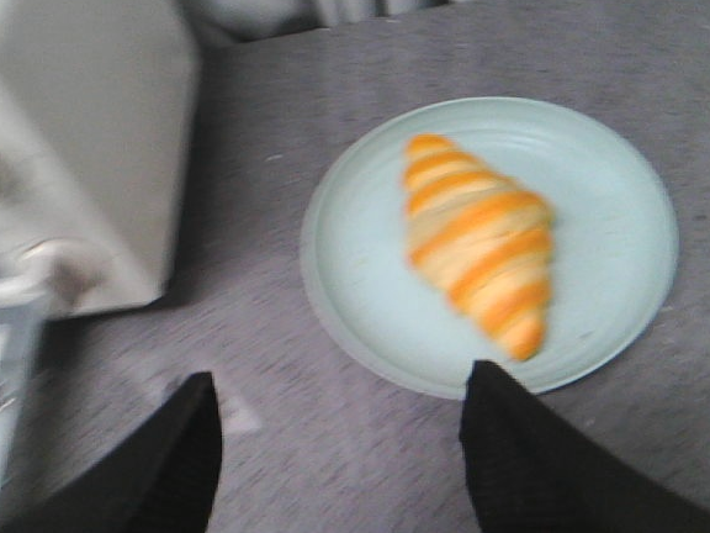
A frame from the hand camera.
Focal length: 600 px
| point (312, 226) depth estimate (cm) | 36.9 |
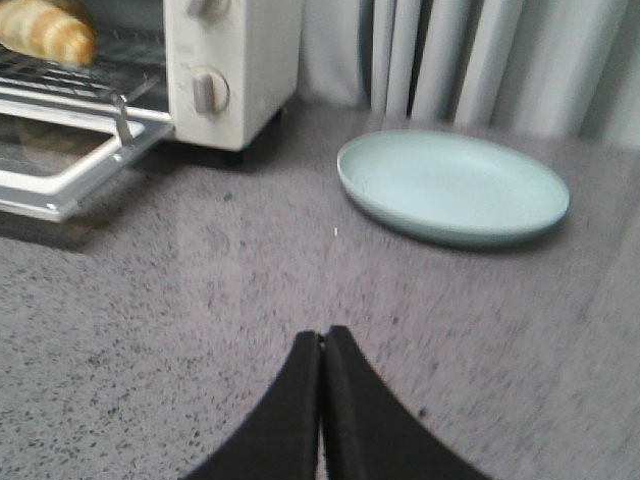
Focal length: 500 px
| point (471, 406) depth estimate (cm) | 25.7 |
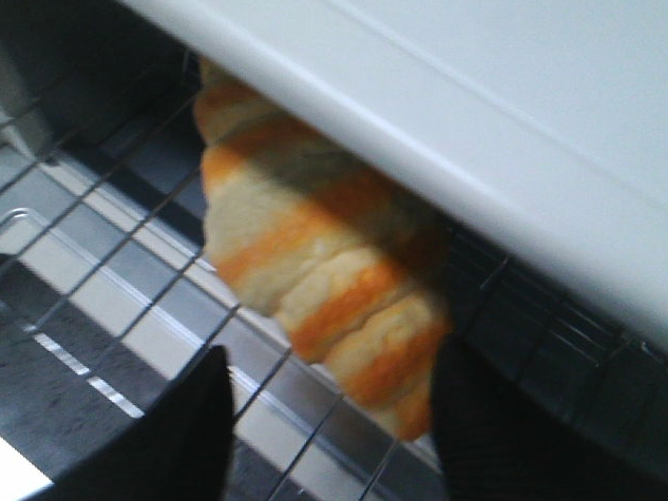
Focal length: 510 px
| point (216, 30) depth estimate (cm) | 8.2 |
